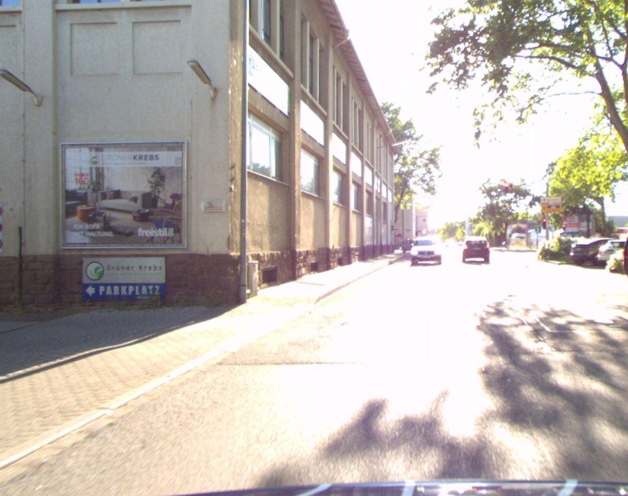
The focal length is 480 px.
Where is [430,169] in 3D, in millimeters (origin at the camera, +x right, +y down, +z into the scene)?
(17555, -11572, 68254)

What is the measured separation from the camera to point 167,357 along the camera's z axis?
7845 mm

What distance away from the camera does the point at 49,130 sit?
1258 cm

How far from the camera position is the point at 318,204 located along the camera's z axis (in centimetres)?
1985

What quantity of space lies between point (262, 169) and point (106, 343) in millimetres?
7054

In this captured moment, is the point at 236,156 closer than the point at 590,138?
Yes

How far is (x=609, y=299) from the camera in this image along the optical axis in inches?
462

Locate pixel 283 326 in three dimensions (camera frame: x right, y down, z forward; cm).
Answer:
(-49, 154, 975)

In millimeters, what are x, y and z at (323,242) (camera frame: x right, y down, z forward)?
(608, -251, 20647)

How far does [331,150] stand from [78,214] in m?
11.6

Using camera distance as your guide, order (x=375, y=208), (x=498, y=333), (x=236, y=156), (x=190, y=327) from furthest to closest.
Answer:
(x=375, y=208), (x=236, y=156), (x=190, y=327), (x=498, y=333)

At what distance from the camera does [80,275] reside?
12.5m

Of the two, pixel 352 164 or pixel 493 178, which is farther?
pixel 493 178

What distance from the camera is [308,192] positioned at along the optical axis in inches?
753

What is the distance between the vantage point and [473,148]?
2378cm

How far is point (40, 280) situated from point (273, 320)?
5.73m

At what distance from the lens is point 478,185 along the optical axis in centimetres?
6984

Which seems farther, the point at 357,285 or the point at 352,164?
the point at 352,164

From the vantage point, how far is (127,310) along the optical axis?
12.2 metres

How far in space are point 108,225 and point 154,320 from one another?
286cm

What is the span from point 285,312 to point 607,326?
22.7 feet

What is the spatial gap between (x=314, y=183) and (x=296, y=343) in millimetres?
12918

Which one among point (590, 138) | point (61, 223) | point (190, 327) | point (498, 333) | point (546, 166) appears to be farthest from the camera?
point (546, 166)
